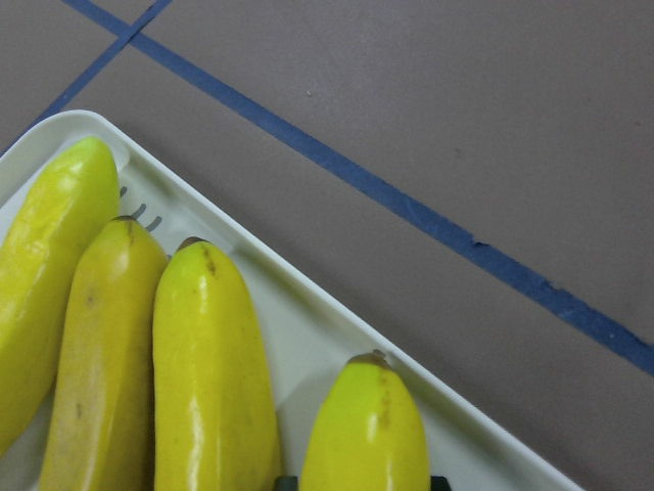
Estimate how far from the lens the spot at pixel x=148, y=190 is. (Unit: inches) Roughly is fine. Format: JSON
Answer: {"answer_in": 9}
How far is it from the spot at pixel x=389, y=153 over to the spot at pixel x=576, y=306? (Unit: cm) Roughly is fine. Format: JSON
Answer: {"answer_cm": 10}
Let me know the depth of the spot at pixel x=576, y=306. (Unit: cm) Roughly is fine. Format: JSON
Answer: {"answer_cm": 17}
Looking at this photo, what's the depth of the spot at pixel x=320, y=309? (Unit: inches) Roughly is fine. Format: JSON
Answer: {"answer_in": 7}
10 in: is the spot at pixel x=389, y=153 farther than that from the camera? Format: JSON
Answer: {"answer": false}
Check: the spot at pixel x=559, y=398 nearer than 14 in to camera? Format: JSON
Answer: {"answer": true}
